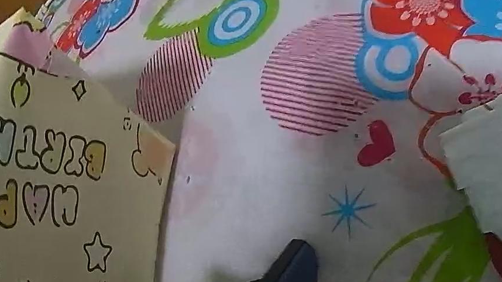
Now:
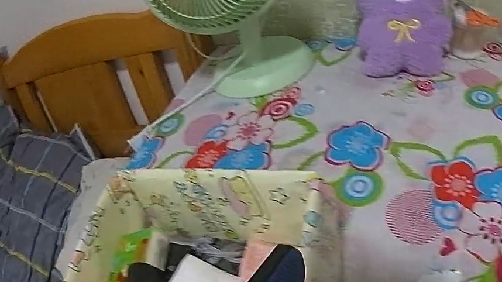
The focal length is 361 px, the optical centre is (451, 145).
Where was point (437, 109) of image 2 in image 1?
out of view
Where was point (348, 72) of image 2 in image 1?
out of view
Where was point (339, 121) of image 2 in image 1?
out of view
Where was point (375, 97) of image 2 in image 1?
out of view
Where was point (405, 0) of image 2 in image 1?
out of view
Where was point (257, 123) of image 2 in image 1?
out of view
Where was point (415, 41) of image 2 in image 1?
out of view
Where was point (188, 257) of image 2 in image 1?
out of view
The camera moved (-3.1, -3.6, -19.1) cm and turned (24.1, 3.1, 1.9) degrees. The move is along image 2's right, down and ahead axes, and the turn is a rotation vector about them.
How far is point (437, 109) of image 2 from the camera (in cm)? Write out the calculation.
In image 1: out of view, so can't triangulate
Estimated depth: about 46.7 cm
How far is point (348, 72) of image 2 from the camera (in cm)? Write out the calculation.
In image 1: out of view, so can't triangulate
Estimated depth: about 52.1 cm
